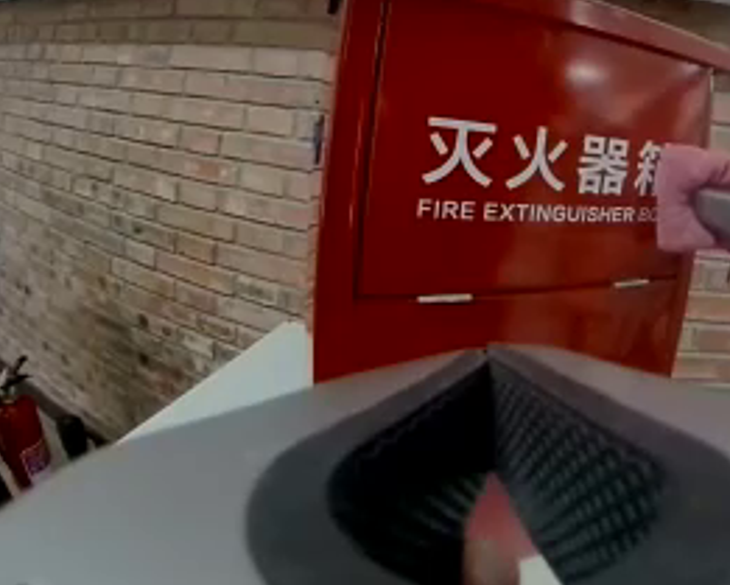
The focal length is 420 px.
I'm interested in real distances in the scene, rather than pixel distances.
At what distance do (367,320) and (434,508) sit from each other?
192 millimetres

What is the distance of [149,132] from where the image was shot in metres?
0.950

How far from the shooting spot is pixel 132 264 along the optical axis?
1.097m

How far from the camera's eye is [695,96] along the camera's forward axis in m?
0.253

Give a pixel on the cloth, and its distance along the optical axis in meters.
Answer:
(703, 200), 0.237 meters

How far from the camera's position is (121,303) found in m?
1.166

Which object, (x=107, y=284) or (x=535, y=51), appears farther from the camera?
(x=107, y=284)

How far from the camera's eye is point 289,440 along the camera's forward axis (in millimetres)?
86

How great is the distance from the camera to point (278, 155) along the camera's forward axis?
0.825 meters

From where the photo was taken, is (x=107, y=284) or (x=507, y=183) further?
(x=107, y=284)

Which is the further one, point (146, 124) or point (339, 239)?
point (146, 124)

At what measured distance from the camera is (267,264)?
0.916 m

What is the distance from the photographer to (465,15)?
216 millimetres

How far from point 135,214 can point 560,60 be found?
3.511ft

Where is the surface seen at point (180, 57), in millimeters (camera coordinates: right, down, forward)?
(-442, -485, 853)

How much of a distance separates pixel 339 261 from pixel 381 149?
74 millimetres

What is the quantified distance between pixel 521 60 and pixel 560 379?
0.222 meters

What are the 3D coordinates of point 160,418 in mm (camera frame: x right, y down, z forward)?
(-282, 182, 615)

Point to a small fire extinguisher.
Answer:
(18, 421)

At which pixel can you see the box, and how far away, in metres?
[490, 174], 0.259 metres
